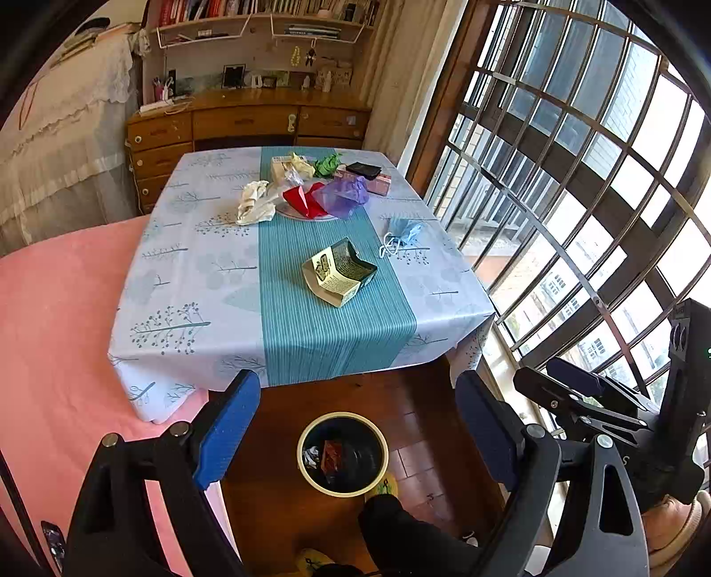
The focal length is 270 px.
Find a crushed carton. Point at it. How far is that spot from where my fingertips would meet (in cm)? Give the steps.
Where the fingertips would meet: pixel (353, 371), depth ≈ 13.1 cm
Crushed carton: pixel (339, 278), depth ≈ 41.6 cm
Ahead = object depth − fingertip depth = 41.6 − 13.1 = 28.5 cm
Right of the fingertips ≈ -2.2 cm
Down from the fingertips ≈ -6.8 cm
Straight-line distance = √(ahead² + right² + down²) = √(28.5² + (-2.2)² + (-6.8)²) = 29.4 cm
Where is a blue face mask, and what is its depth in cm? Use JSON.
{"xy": [402, 235], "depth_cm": 52.1}
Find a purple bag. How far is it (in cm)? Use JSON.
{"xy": [344, 195], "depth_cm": 50.2}
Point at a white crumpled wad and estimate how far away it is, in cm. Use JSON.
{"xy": [255, 204], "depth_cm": 46.6}
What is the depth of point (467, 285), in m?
0.50
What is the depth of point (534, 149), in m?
0.64
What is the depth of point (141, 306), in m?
0.32
